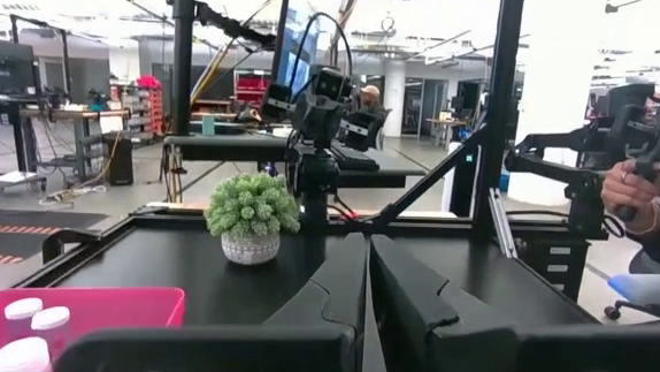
Estimate depth: pixel <214, 145>. Tell me briefly. Estimated at 1132 millimetres.
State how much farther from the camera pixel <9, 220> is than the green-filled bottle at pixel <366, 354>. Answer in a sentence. I don't see the green-filled bottle anywhere in the frame.
Which sits in front relative to the camera, pixel <8, 4> or the red bin at pixel <90, 305>? Tell me briefly. Going with the red bin at pixel <90, 305>.
how far away is pixel <24, 83> from the camera in this shot
Tell me briefly. I'd say 3678 millimetres.
